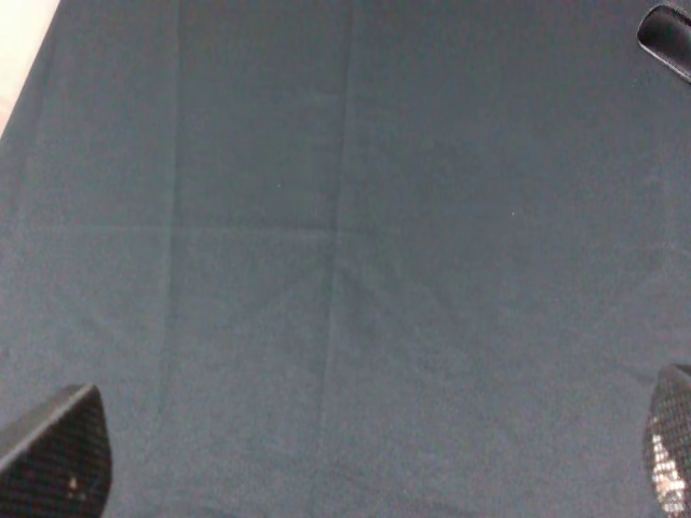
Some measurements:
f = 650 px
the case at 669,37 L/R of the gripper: right
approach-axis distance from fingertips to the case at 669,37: 0.376 m
